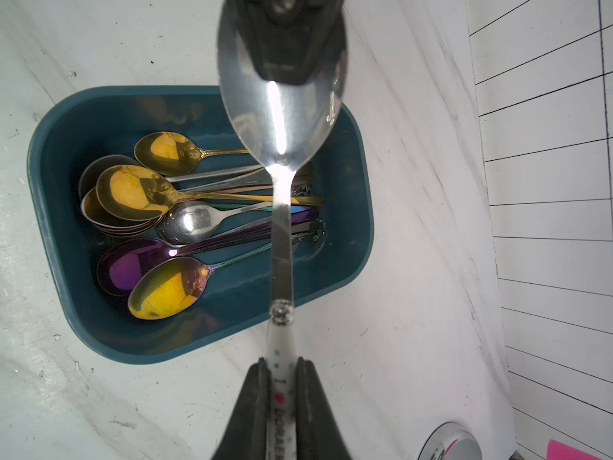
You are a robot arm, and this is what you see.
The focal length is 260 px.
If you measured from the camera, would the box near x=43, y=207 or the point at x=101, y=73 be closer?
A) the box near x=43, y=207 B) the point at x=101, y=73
A
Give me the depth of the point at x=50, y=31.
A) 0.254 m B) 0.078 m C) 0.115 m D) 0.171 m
D
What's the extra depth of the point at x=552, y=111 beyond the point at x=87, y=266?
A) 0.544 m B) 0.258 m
B
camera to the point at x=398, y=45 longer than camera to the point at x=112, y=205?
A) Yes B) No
A
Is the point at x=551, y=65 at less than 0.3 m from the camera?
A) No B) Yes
A
